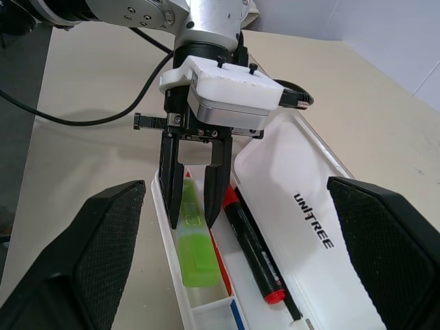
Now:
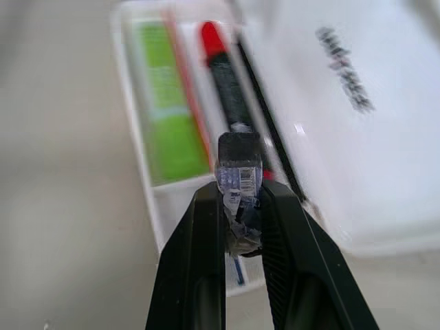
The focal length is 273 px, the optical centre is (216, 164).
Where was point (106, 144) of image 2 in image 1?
[145, 274]
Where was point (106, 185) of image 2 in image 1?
[143, 309]
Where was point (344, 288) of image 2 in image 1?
on the gripper
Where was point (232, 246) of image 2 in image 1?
out of view
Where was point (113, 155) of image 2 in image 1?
[149, 282]
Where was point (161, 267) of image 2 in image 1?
on the gripper
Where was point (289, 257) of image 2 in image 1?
on the gripper
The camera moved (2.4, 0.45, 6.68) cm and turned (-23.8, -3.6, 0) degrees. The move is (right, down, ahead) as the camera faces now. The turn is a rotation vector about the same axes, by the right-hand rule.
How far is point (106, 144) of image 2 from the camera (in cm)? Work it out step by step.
Match in image 1: (145, 274)
Lens distortion: small
Corrected for the turn = (145, 274) rotated by (23.8, 3.6, 0) degrees = (168, 155)
Parallax in x = 168 - 106 = 62 px
Pixels from centre = 168 - 216 = -48 px
Depth = (focal length × move right - pixels from centre × move ahead) / parallax = (273 × 2.4 - (-48) × 6.68) / 62 = (655.2 - (-320.64)) / 62 = 975.84 / 62 = 15.7 cm
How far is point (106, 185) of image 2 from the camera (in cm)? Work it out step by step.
Match in image 1: (143, 309)
Lens distortion: small
Corrected for the turn = (143, 309) rotated by (23.8, 3.6, 0) degrees = (168, 183)
Parallax in x = 168 - 106 = 62 px
Pixels from centre = 168 - 216 = -48 px
Depth = (focal length × move right - pixels from centre × move ahead) / parallax = (273 × 2.4 - (-48) × 6.68) / 62 = (655.2 - (-320.64)) / 62 = 975.84 / 62 = 15.7 cm
